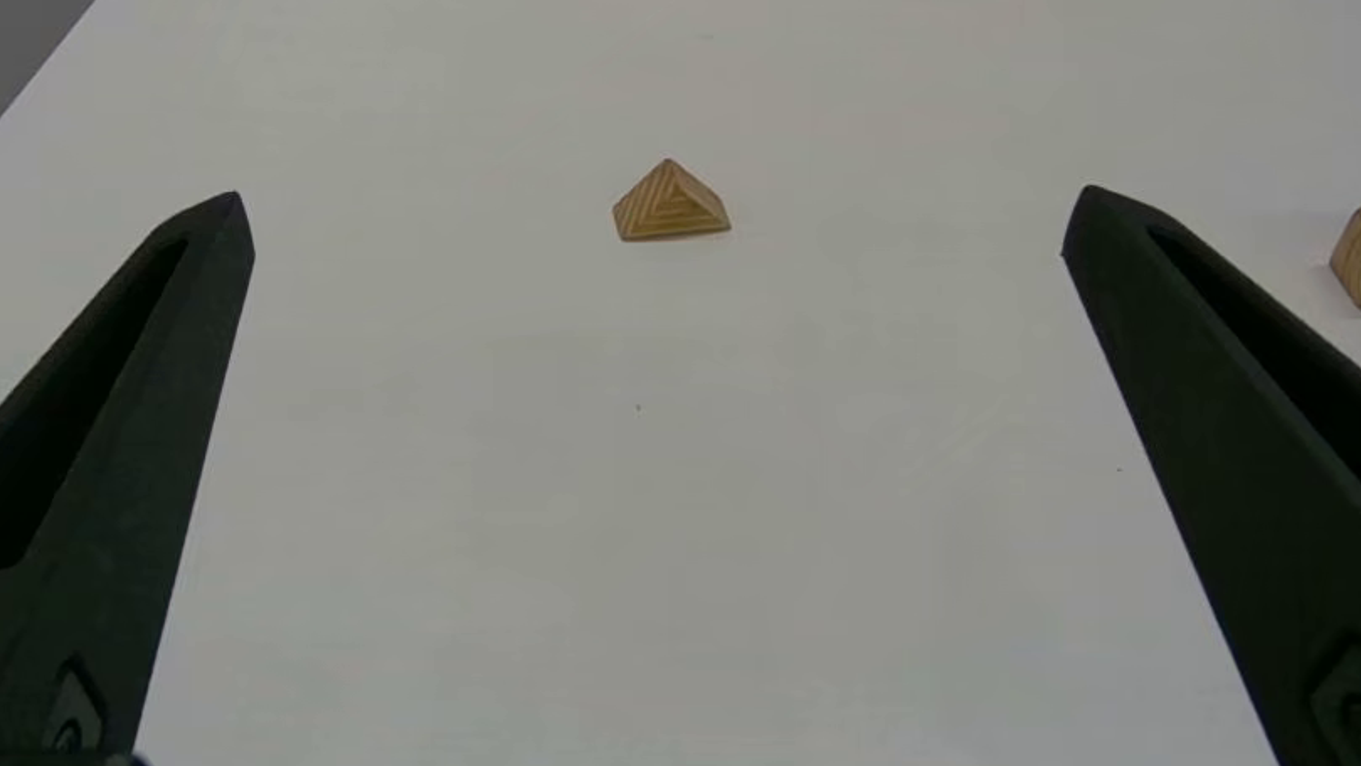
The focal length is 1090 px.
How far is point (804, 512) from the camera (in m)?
0.352
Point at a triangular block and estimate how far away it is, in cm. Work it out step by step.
Pixel: (668, 204)
Opposite edges: (614, 207), (714, 192)
Apparent size = √((714 - 614)² + (207 - 192)²) = 101 px
Actual size ≈ 4.3 cm
Distance = focal length × actual size / apparent size = 1090 × 4.3 / 101 = 46.4 cm
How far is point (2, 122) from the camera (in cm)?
54.5
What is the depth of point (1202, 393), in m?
0.098
